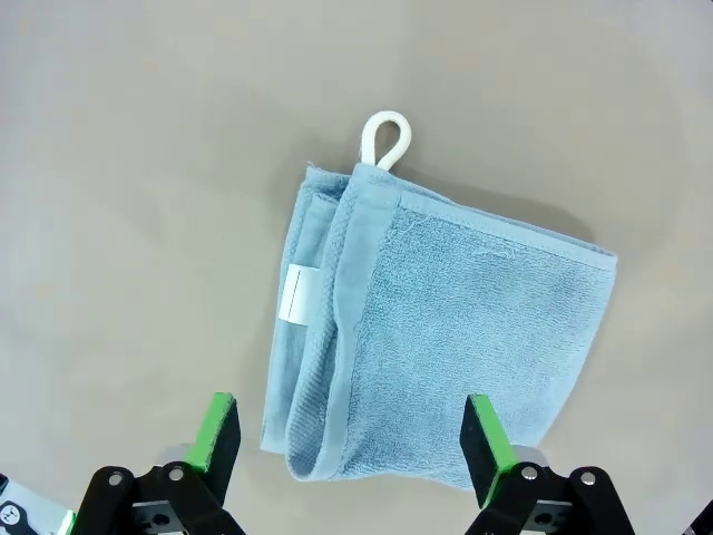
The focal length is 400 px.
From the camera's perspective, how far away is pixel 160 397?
0.803 ft

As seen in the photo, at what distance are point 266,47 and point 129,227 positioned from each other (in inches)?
4.84

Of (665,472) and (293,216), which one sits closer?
(293,216)

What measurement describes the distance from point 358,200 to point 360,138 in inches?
1.28

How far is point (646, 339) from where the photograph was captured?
23.3 centimetres

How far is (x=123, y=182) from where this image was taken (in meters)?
0.192

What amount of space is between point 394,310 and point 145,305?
147mm

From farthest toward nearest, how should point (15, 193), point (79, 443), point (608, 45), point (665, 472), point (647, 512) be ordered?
1. point (647, 512)
2. point (665, 472)
3. point (79, 443)
4. point (15, 193)
5. point (608, 45)

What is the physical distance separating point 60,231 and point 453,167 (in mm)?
234

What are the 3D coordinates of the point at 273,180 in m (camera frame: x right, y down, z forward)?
(-0.042, -0.048, 0.194)

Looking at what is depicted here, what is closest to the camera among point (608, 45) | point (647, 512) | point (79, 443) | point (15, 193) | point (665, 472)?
point (608, 45)

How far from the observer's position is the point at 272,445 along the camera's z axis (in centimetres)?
24.1

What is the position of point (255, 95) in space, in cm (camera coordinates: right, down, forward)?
(-5.0, -8.8, 17.9)

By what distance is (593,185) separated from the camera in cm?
19.5

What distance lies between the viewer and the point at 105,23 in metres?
0.158

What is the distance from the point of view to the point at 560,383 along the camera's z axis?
22.8 cm

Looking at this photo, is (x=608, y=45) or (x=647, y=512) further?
(x=647, y=512)

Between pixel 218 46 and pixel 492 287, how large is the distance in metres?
0.185

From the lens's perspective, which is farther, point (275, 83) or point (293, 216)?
point (293, 216)

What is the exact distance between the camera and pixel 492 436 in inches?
4.39

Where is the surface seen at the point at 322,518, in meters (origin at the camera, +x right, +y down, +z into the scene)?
(-0.030, 0.201, 0.292)

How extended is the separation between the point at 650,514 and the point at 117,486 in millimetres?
539

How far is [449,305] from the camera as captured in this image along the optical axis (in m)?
0.205
